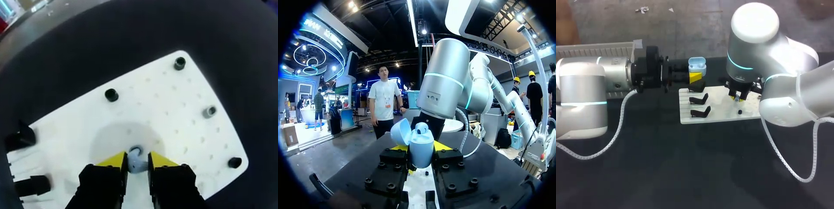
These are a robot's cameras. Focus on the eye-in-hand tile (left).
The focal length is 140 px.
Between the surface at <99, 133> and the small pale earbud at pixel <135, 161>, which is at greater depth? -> the surface at <99, 133>
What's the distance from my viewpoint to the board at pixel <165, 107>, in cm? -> about 13.6 centimetres
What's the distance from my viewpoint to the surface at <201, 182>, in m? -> about 0.109 metres
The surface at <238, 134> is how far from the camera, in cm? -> about 12.2 centimetres
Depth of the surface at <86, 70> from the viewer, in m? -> about 0.165 metres
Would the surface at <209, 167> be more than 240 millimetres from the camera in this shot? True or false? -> false
